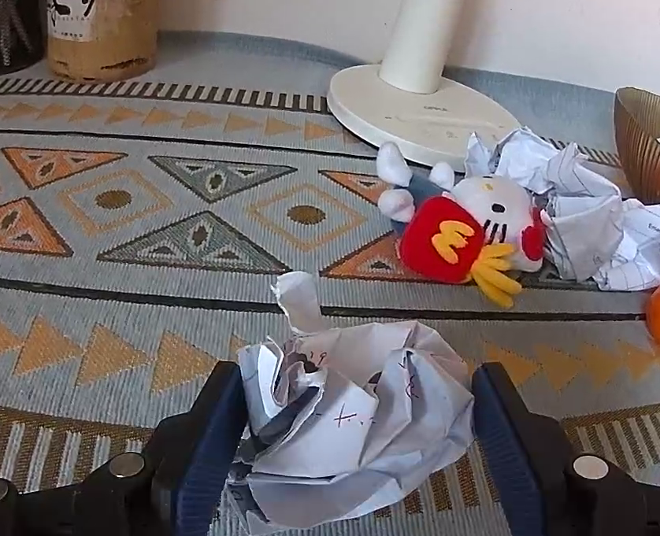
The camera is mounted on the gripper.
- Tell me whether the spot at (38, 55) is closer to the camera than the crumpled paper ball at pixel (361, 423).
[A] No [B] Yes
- [A] No
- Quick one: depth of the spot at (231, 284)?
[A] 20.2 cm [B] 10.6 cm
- [A] 20.2 cm
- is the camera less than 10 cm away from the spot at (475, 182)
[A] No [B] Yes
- [A] No
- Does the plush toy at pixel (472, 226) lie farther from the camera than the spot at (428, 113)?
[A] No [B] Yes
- [A] No
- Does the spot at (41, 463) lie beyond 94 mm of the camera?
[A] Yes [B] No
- [A] Yes
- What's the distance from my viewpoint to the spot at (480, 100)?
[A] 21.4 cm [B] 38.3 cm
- [B] 38.3 cm
